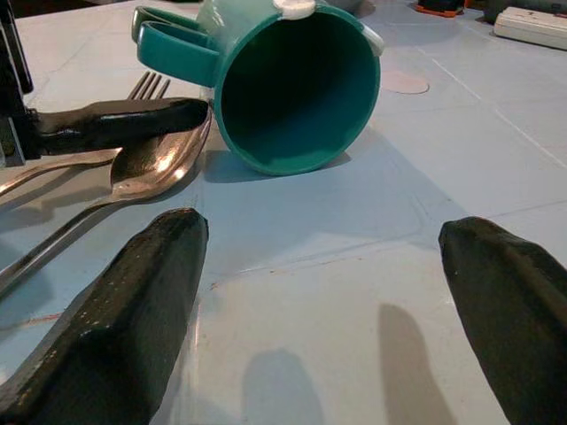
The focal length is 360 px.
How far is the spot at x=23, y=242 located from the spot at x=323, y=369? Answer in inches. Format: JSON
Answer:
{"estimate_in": 5.1}
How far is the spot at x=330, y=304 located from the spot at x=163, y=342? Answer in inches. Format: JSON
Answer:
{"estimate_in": 3.0}
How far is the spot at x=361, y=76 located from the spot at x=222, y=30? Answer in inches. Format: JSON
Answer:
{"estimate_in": 2.8}
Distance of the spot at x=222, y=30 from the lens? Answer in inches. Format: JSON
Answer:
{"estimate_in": 6.2}
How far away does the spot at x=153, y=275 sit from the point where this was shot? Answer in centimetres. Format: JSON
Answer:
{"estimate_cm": 6.6}
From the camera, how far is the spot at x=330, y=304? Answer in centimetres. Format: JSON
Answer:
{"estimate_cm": 13.5}
